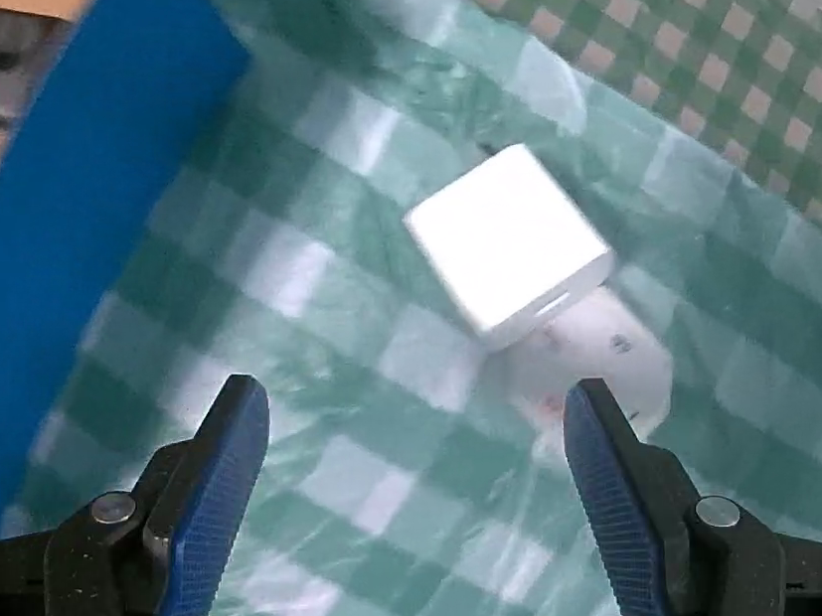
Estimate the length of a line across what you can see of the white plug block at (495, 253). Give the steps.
Physical size ≈ 4.8 cm
Endpoints: (447, 286), (572, 202)
Apparent size = √((572 − 447)² + (286 − 202)²) = 151 px
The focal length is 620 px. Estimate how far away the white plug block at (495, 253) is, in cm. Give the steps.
Distance from the camera = focal length × physical size ÷ apparent size = 620 × 4.8 ÷ 151 = 19.7 cm
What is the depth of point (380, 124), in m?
0.229
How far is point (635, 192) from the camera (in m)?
0.229
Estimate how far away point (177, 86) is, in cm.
18.8
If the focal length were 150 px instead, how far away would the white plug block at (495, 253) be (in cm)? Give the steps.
Distance from the camera = focal length × physical size ÷ apparent size = 150 × 4.8 ÷ 151 = 4.8 cm
